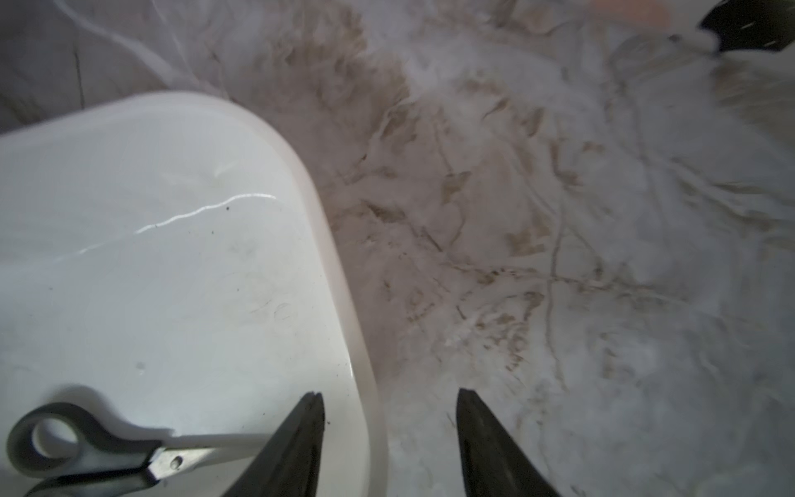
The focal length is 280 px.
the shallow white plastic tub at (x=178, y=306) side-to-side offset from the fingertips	Left 118 mm.
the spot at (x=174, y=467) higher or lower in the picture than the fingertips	Lower.
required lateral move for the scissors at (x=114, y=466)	Left.
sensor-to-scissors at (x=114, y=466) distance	138 mm.
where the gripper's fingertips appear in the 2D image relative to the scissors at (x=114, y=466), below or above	Above.
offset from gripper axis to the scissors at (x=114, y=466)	Left 138 mm, down 64 mm.
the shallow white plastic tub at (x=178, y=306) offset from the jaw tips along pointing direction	59 mm.
